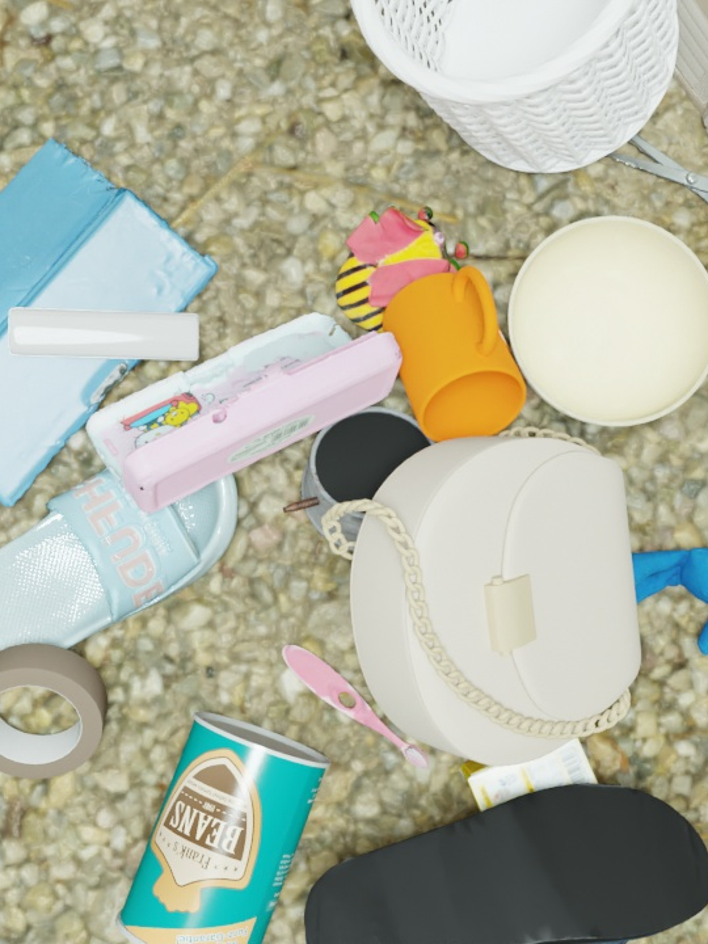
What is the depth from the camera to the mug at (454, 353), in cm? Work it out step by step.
Edge pixels: (424, 276), (484, 436)
Actual span parallel to the image plane: about 11.8 cm
Apparent span = sqrt((484 - 424)^2 + (436 - 276)^2) = 171 px
Focal length: about 1200 px
Depth = focal length * actual span / apparent span = 1200 * 11.8 / 171 = 82.8 cm
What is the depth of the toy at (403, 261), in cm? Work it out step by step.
Edge pixels: (337, 305), (438, 227)
Actual span parallel to the image plane: about 9.4 cm
Apparent span = sqrt((438 - 337)^2 + (305 - 227)^2) = 128 px
Depth = focal length * actual span / apparent span = 1200 * 9.4 / 128 = 88.1 cm
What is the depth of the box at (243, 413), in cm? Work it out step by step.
Edge pixels: (110, 469), (388, 333)
Actual span parallel to the image plane: about 21.1 cm
Apparent span = sqrt((388 - 110)^2 + (469 - 333)^2) = 309 px
Depth = focal length * actual span / apparent span = 1200 * 21.1 / 309 = 81.9 cm
